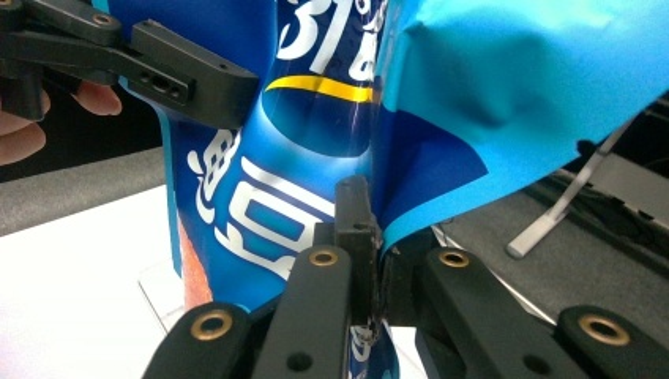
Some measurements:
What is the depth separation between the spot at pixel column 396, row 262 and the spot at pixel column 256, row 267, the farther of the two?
6.1 centimetres.

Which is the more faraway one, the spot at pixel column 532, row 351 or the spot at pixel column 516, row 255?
The spot at pixel column 516, row 255.

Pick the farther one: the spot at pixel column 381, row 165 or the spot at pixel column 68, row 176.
The spot at pixel column 68, row 176.

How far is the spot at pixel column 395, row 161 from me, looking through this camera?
7.5 centimetres.

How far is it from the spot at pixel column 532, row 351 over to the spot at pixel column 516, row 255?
150.8 centimetres.

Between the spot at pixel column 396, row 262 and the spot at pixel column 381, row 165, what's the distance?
2.3 centimetres.

